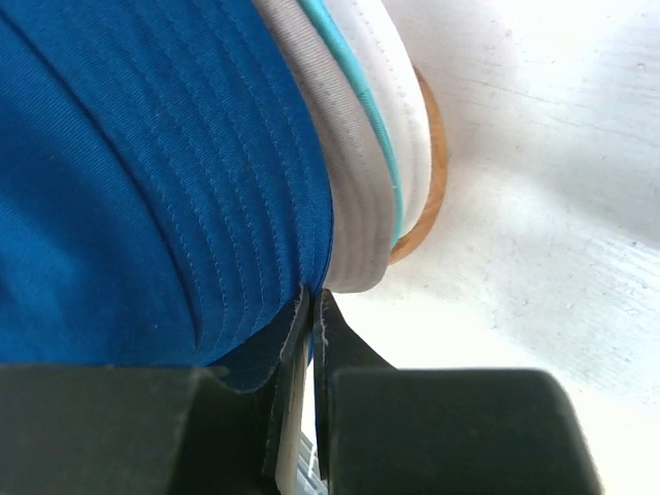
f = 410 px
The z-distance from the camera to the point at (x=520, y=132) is 19.2 cm.
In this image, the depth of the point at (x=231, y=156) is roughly 13.9 cm.
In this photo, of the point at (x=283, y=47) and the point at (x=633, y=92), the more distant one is the point at (x=633, y=92).
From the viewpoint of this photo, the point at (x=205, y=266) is 15.7 cm away.
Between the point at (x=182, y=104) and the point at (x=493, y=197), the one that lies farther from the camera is the point at (x=493, y=197).
